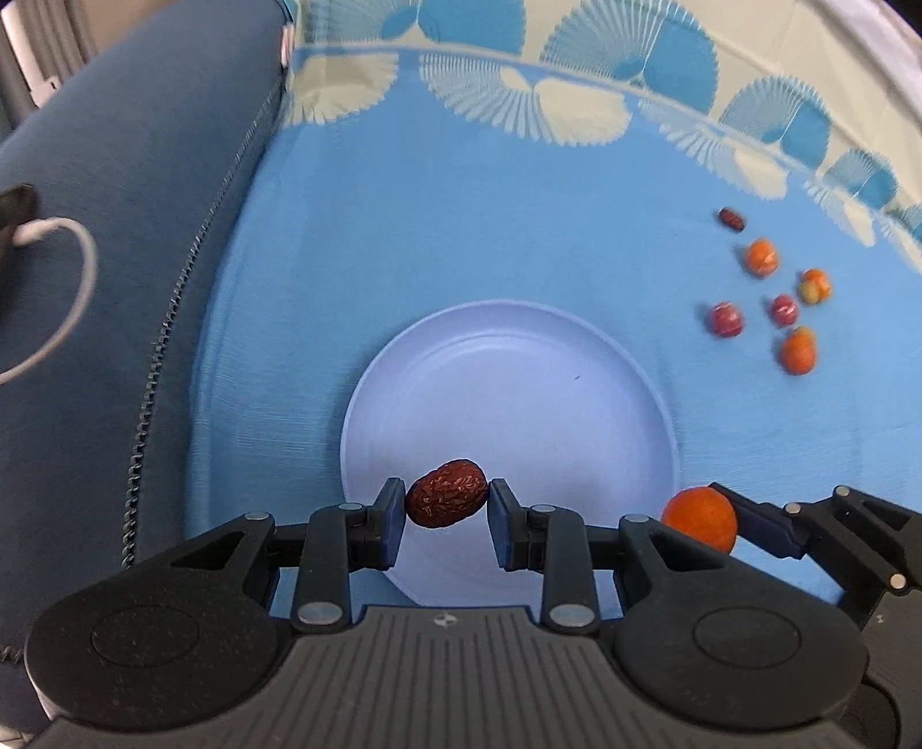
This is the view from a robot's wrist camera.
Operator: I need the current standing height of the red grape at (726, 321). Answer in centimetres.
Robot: About 2.1 centimeters.
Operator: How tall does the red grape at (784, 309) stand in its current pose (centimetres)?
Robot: About 2.2 centimeters.
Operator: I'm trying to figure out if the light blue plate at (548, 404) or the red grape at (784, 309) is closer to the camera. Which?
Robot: The light blue plate.
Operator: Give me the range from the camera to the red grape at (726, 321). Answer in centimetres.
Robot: About 30.3 centimeters.
